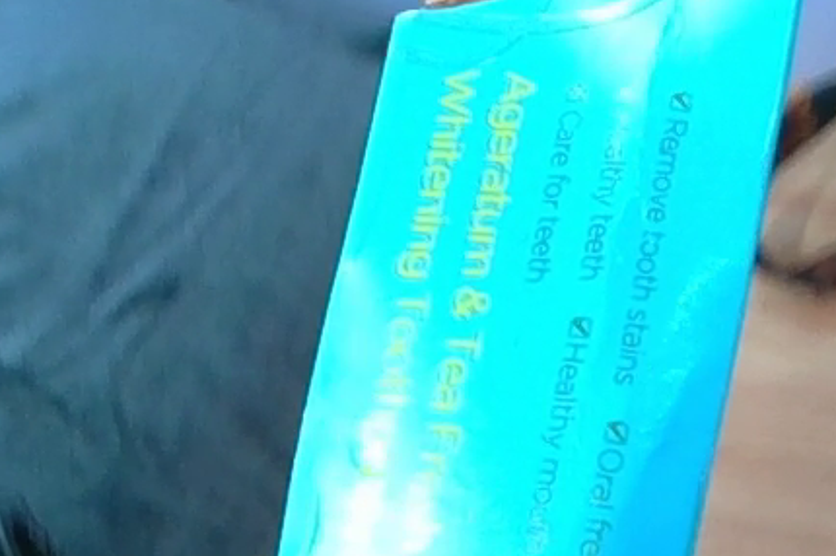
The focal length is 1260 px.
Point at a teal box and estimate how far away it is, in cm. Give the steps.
Position in the image: (512, 422)
Endpoints: (326, 321), (724, 394)
Size in the image = √((724 − 326)² + (394 − 321)²) = 405 px
Actual size ≈ 3.6 cm
Distance = focal length × actual size ÷ size in the image = 1260 × 3.6 ÷ 405 = 11.2 cm
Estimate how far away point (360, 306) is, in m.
0.115
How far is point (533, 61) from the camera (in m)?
0.117
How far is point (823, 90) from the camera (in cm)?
68.4
